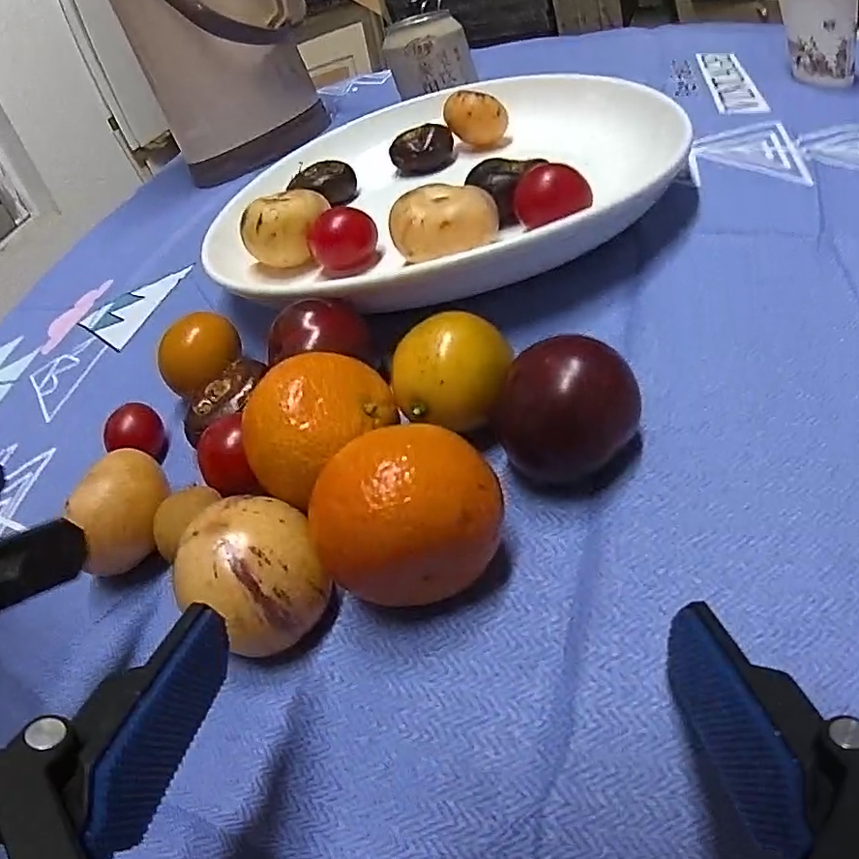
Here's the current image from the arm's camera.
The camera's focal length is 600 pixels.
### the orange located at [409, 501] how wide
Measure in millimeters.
About 45 millimeters, judging by the image.

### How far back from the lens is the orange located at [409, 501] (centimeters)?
About 12.7 centimeters.

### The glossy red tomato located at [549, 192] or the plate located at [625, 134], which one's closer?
the glossy red tomato

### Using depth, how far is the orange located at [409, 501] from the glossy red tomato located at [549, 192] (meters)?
I'd say 0.155 meters.

